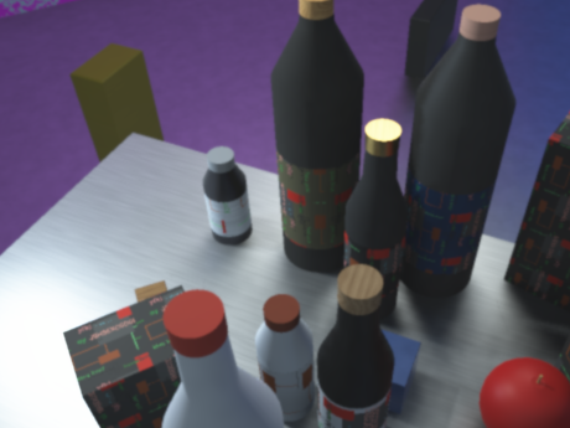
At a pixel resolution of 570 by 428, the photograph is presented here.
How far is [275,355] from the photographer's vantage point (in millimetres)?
510

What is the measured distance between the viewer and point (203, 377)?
1.047 feet

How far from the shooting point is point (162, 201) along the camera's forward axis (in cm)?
81.5

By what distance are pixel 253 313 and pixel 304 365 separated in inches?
6.35

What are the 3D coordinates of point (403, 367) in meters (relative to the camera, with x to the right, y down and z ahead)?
(0.109, 0.142, 0.557)

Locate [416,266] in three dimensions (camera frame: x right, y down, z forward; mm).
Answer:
(142, 56, 656)

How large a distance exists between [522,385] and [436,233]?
0.553 ft

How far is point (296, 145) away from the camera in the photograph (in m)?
0.593

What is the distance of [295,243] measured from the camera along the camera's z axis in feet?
2.280

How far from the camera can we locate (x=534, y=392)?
1.655 feet

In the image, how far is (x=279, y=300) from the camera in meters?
0.505

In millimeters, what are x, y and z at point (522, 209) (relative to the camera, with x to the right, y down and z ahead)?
(795, -17, 2028)

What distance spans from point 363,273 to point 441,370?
258mm

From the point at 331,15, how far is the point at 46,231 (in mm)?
462

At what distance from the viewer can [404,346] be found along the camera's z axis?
22.59 inches

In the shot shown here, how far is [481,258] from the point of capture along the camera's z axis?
2.348ft
